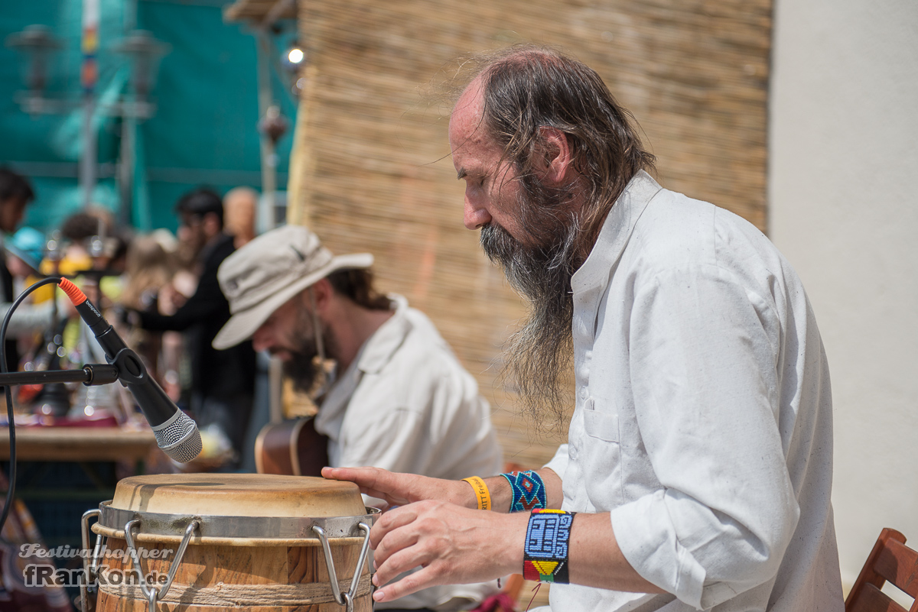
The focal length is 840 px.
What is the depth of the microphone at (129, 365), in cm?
134.0
